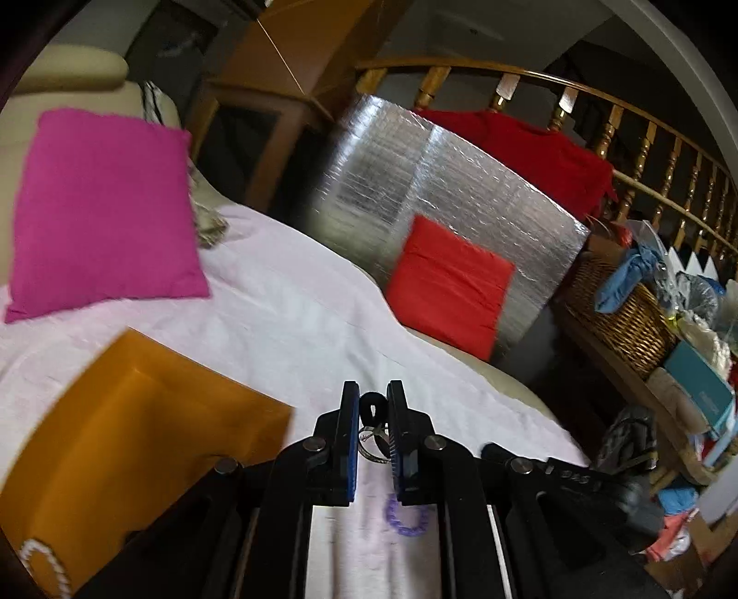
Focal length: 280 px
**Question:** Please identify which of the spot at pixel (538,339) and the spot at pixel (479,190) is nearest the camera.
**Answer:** Closer: the spot at pixel (479,190)

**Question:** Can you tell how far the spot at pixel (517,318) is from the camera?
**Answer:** 1020 millimeters, roughly.

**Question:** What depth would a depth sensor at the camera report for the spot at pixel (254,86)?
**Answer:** That's 611 millimeters.

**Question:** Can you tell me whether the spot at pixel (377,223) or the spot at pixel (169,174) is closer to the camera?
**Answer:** Pretty sure it's the spot at pixel (169,174).

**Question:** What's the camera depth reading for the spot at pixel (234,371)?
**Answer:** Estimated at 326 millimeters.

